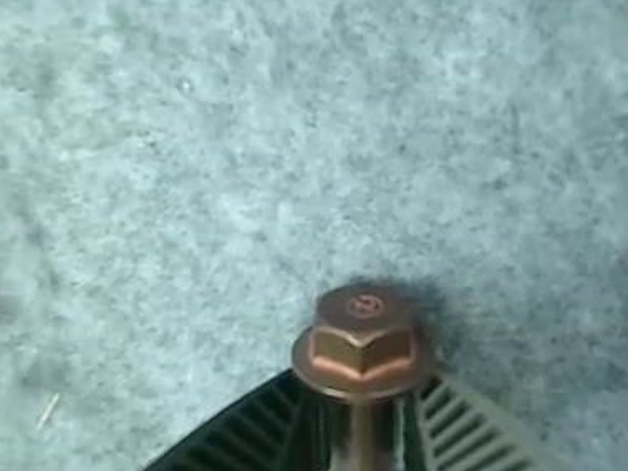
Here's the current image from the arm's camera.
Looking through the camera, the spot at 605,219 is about 10.0 cm away.
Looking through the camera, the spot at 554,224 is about 10.1 cm away.
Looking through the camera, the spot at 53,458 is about 13.0 cm away.
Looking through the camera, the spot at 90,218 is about 11.0 cm away.
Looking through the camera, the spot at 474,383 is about 11.4 cm away.
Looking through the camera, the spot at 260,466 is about 9.8 cm away.
